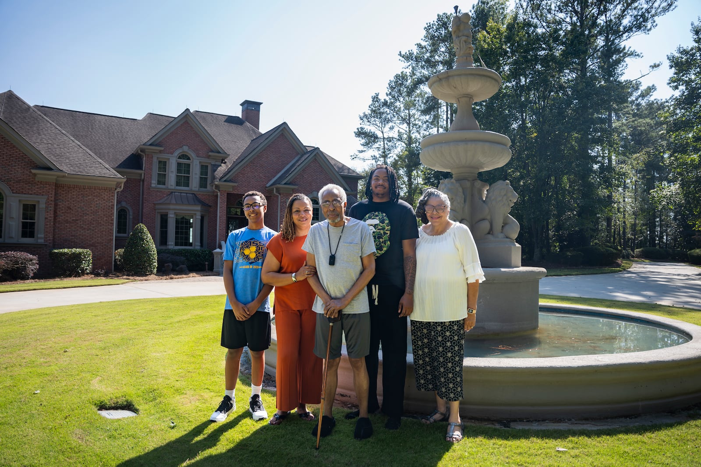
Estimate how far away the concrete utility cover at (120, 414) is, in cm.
373.6
